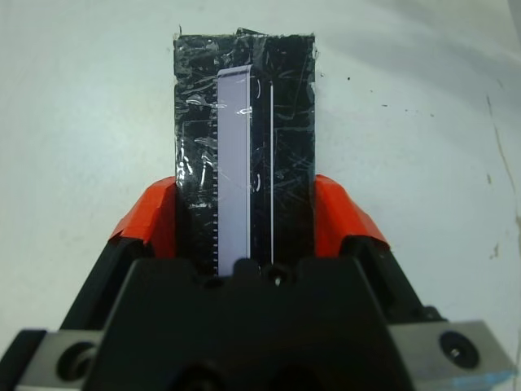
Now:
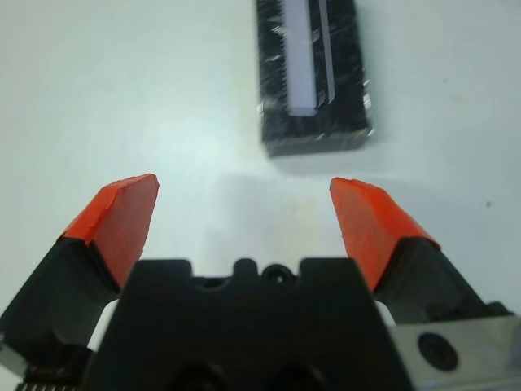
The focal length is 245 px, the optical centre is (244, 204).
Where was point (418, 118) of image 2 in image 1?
hidden
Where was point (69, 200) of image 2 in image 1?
out of view
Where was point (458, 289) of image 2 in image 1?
on the gripper
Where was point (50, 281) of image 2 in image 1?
on the gripper
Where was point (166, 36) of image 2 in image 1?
[104, 25]
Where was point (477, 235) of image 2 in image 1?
hidden
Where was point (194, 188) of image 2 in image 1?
[78, 222]
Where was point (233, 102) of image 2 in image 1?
[162, 133]
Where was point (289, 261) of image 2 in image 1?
hidden
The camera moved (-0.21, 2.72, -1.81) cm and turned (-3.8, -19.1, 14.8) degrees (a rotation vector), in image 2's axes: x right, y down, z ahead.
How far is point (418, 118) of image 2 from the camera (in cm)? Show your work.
In image 1: hidden, so can't triangulate
Depth by eye ~ 13.8 cm
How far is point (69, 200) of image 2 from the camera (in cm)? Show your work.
In image 1: out of view, so can't triangulate
Depth by eye ~ 18.9 cm
